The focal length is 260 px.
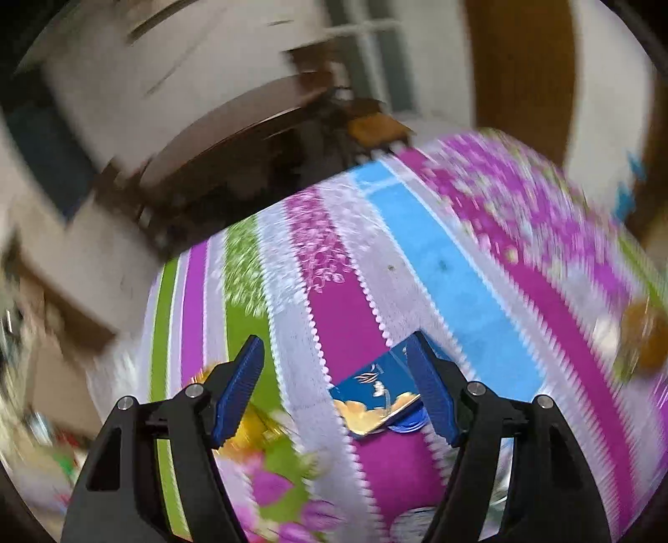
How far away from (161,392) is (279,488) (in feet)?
0.675

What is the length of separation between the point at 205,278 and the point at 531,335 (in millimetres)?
424

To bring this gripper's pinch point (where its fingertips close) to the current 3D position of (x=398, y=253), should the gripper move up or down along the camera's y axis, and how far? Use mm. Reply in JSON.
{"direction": "up", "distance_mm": 60}

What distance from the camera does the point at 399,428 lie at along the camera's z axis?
0.176m

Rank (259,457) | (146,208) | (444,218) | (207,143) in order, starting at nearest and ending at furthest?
(259,457) → (444,218) → (207,143) → (146,208)

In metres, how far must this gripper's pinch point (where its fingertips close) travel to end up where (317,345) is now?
0.123

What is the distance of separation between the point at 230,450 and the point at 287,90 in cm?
137.5

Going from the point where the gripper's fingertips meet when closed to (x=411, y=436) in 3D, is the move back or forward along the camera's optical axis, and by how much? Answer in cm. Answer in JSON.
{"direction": "forward", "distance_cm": 4.3}

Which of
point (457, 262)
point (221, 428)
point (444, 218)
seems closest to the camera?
point (221, 428)

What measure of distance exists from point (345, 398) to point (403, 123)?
251.0 centimetres

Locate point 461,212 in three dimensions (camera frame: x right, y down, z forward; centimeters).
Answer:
(16.2, -8.2, 29.5)

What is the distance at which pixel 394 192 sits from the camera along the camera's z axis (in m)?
0.352

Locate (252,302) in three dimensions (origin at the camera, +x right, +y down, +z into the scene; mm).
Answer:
(-102, 33, 302)

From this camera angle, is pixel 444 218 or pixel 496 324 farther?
pixel 444 218

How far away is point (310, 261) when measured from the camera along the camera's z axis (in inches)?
12.42

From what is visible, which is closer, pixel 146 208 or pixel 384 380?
pixel 384 380

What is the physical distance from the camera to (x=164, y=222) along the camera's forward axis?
145.4cm

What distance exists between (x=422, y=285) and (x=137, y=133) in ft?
7.664

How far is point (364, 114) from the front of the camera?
1473 millimetres

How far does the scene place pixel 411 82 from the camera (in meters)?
1.806

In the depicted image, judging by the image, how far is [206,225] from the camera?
4.694ft

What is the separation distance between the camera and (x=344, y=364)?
22.9 cm

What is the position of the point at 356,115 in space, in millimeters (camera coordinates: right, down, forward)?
(141, -1103, 1504)

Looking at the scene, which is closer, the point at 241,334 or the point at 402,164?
the point at 241,334

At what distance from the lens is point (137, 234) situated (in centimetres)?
150.7

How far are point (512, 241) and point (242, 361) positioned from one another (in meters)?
0.302

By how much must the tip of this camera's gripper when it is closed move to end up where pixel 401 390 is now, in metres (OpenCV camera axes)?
(0.050, 0.052, 0.047)
